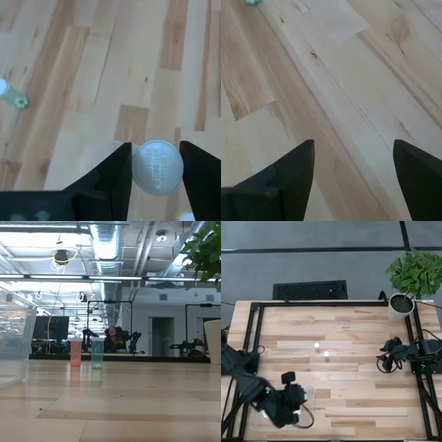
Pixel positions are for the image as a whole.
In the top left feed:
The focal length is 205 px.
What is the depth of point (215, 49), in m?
0.35
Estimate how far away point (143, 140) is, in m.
0.31
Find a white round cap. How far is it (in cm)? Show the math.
Location: (157, 167)
Edge pixels: (158, 140), (158, 195)
Span in the image = 195 - 140 = 55 px
Physical span: about 2.6 cm
Distance from the camera = focal length * physical span / span in the image = 205 * 2.6 / 55 = 9.7 cm
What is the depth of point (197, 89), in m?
0.33
